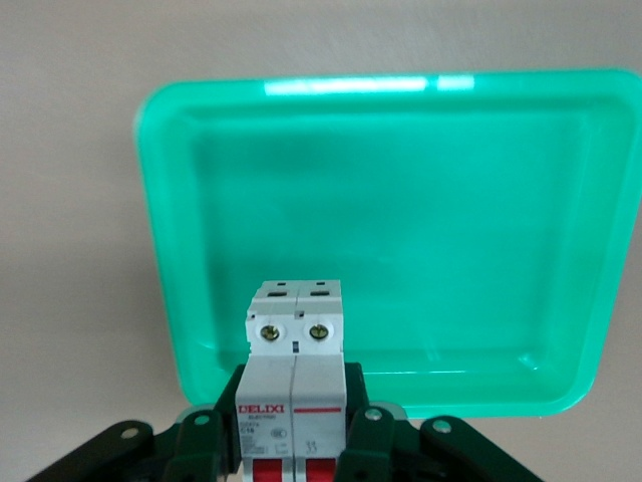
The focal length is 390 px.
> Is the circuit breaker at (293,378) less than 6 centimetres out from the lens?
A: Yes
B: No
B: No
> Compare the depth of the point at (623,132) and the point at (99,320). Which is farther?
A: the point at (623,132)
B: the point at (99,320)
B: the point at (99,320)
> Ranking the point at (58,358) and the point at (622,198) by distance from the camera, which comes out farther?
A: the point at (622,198)
B: the point at (58,358)
B: the point at (58,358)
> what is the distance from camera to the point at (113,327) minus the distance to the point at (567,83)
A: 4 centimetres
B: 3 centimetres
C: 6 centimetres
D: 9 centimetres
D: 9 centimetres
> Please compute the straight-line distance between the circuit breaker at (293,378) and the point at (622,198).
A: 26 centimetres
B: 14 centimetres
A: 26 centimetres
> What distance separates the point at (127,89) from the camera?
A: 27 centimetres
B: 49 centimetres
C: 90 centimetres
D: 166 centimetres
A: 27 centimetres
